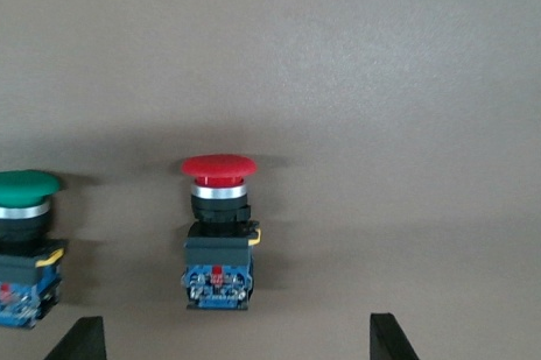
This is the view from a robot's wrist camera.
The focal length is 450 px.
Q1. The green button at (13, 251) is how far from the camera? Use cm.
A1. 23.5 centimetres

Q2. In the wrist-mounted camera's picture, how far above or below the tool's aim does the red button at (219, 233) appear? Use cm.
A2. 1.3 centimetres up

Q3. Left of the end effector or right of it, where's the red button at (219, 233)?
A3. left

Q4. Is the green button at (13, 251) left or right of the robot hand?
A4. left

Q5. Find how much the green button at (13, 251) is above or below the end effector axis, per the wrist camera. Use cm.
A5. 0.3 centimetres up

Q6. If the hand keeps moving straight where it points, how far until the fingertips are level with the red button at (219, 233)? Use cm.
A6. 7.2 centimetres

